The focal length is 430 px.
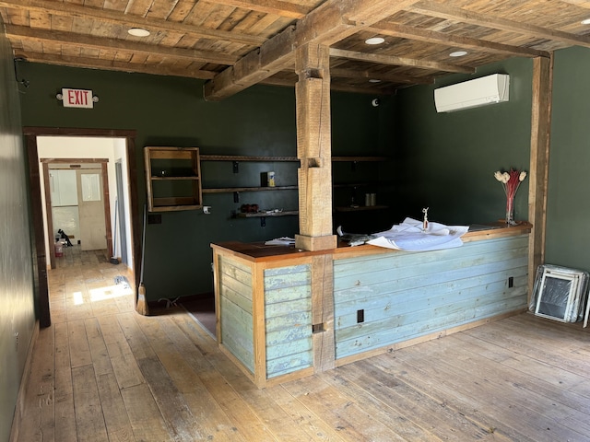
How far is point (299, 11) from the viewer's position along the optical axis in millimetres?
2863

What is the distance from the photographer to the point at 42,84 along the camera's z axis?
4203 millimetres

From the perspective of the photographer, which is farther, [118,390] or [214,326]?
[214,326]

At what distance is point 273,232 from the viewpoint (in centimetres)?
548

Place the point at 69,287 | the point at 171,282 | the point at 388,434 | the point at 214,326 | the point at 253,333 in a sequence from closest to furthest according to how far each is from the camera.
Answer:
1. the point at 388,434
2. the point at 253,333
3. the point at 214,326
4. the point at 171,282
5. the point at 69,287

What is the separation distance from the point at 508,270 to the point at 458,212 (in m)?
1.12

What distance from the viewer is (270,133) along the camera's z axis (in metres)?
5.36

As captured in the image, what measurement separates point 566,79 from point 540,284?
80.8 inches

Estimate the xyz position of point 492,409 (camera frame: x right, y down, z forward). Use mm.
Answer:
(1220, 1164, 2623)

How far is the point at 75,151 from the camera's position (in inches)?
297

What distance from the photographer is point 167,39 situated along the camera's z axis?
355cm

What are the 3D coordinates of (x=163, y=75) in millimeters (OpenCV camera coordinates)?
(-1448, -1600, 4684)

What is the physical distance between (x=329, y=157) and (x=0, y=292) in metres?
2.19

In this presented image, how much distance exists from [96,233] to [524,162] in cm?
835

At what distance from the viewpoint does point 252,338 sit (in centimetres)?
303

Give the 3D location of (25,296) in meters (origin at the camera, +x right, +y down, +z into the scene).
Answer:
(-2.14, 0.60, 3.37)

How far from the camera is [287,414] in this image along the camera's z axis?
2619 mm

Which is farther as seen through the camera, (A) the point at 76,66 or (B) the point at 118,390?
(A) the point at 76,66

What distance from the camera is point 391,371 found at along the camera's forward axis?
316 centimetres

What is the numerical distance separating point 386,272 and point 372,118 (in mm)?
3292

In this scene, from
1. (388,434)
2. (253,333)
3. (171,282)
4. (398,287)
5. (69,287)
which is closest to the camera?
(388,434)

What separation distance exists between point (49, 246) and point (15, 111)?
4.23 metres

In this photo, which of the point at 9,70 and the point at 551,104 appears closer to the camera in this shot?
the point at 9,70
